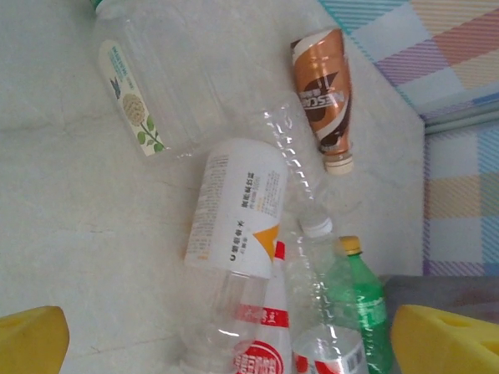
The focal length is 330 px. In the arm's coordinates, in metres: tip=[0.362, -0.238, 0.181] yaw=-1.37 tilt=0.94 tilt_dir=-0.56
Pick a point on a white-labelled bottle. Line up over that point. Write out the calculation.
White-labelled bottle: at (266, 366)
Going straight down, the gripper lands at: (56, 289)
Offset right in the picture ≈ 0.140 m
Offset up in the picture ≈ -0.064 m
Picture right, in the arm's axes = (cos(yaw), sin(yaw)) = (cos(-1.37), sin(-1.37)) = (0.199, -0.980)
Picture up, in the arm's axes = (-sin(yaw), cos(yaw)) = (0.980, 0.199)
Move = offset right × picture right + offset up × picture up = 0.140 × (0.199, -0.980) + (-0.064) × (0.980, 0.199) = (-0.035, -0.150) m
Target = tip + move = (0.362, -0.238) + (-0.035, -0.150) = (0.327, -0.388) m
Length of the move = √((-0.035)² + (-0.150)²) = 0.154 m
Lined up before moving (within 0.02 m)? 0.154 ≥ 0.02, so no
